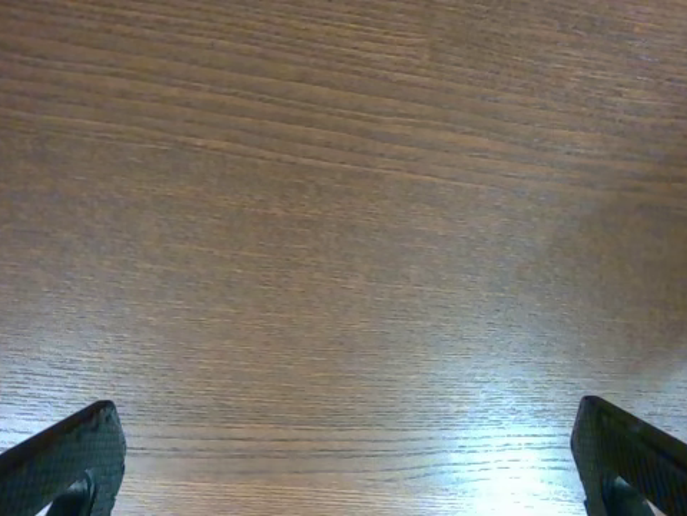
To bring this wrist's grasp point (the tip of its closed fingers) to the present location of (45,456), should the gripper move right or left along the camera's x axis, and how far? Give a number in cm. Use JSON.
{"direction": "left", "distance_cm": 4.7}

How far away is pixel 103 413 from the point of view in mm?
89

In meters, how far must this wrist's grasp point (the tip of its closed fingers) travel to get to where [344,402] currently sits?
0.157

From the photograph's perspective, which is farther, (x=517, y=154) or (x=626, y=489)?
(x=517, y=154)

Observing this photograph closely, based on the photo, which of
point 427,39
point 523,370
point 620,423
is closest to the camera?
point 620,423

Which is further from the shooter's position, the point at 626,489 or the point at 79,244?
the point at 79,244

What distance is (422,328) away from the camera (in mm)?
239

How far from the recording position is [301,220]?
0.221m

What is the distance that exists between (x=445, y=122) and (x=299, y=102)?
0.067 m

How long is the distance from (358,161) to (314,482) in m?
0.177

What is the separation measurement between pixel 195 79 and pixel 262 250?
3.18 inches

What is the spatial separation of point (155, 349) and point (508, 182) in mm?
192

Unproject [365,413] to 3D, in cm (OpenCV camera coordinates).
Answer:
(1.2, 8.3, 24.9)

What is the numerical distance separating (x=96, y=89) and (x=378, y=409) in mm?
204

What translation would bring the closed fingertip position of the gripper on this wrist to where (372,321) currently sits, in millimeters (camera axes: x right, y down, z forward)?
(14, -2, 141)

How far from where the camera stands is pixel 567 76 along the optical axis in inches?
8.31

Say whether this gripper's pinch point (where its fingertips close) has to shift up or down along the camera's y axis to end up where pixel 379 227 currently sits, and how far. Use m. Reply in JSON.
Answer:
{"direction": "up", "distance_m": 0.049}

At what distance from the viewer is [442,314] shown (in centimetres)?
23.7

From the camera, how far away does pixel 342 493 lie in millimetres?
262

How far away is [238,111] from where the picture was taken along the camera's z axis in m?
0.207

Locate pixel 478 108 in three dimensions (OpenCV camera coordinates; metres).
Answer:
(0.062, -0.069, 0.212)

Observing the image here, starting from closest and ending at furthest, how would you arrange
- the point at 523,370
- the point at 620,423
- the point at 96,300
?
1. the point at 620,423
2. the point at 96,300
3. the point at 523,370

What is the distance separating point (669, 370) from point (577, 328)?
0.063m

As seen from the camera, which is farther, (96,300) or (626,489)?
(96,300)

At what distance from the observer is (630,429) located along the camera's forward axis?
0.250 ft

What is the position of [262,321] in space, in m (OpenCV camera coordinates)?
(-0.040, 0.032, 0.233)

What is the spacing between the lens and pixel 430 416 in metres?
0.252
